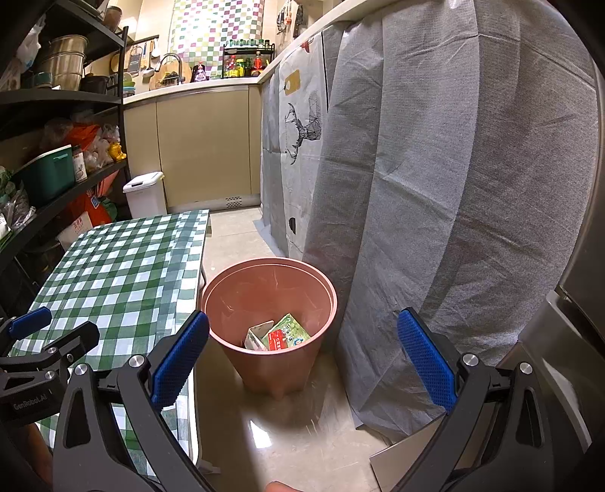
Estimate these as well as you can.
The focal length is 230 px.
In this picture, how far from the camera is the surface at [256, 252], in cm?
Approximately 105.8 cm.
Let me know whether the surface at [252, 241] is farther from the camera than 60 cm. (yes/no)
yes
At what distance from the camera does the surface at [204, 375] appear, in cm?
Somewhere near 51.9 cm.
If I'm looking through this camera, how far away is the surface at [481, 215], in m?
About 0.169 m.
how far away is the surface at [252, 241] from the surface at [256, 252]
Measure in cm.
Roughly 11.3 cm in a straight line.
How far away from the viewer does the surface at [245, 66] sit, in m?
Maybe 1.323 m.
